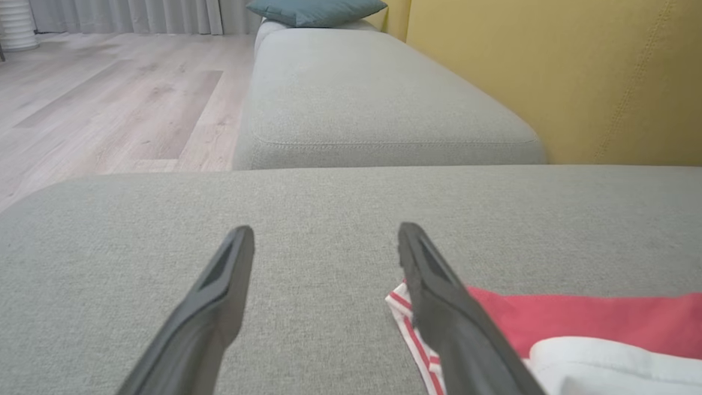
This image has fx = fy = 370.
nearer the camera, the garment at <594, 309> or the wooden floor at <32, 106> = garment
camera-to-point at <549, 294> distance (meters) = 0.255
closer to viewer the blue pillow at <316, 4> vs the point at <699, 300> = point at <699, 300>
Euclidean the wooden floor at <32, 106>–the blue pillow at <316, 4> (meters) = 1.368
